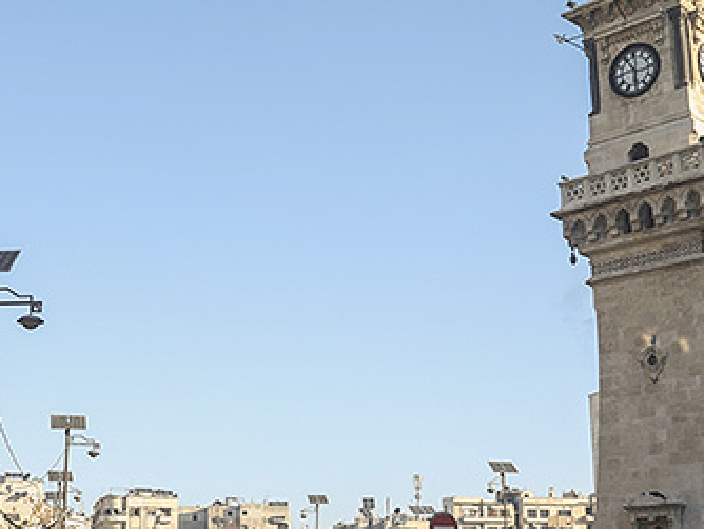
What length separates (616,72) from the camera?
37294 millimetres

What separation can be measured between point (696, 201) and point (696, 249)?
1.36 meters

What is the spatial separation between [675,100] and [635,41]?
9.27 ft

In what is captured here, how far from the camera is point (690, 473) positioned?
3099cm

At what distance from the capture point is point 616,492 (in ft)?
106

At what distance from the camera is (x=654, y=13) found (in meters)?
36.3

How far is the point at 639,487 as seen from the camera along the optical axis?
3185 cm

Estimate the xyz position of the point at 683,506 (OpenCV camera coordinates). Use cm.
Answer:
(873, 641, 3052)

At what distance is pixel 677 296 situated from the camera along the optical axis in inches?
1290

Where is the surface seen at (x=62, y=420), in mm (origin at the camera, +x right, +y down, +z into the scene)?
(-16322, 8787, 62927)

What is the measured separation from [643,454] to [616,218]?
7024 mm

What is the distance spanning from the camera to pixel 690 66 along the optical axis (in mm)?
35440

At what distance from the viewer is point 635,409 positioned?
107 ft

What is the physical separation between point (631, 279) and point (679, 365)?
10.4 ft

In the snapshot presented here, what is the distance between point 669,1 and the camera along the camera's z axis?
36.0 meters

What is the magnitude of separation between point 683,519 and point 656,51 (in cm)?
1453

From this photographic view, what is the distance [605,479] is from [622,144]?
10.6 metres

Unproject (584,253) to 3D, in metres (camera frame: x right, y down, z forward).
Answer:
(7.04, -0.30, 35.21)
